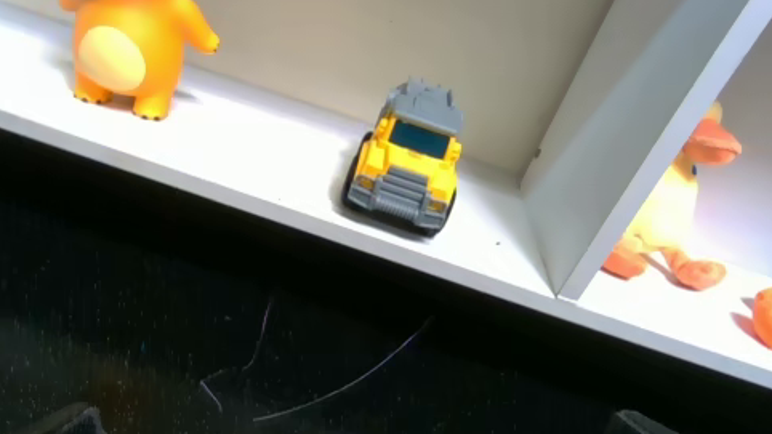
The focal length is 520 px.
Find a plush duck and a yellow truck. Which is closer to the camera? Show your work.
Plush duck: pixel (657, 233), depth ≈ 35.4 cm
Yellow truck: pixel (401, 180), depth ≈ 28.3 cm
Depths: 28.3 < 35.4
Answer: yellow truck
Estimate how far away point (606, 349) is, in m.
0.443
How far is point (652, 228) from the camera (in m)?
0.350
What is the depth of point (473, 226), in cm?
34.8
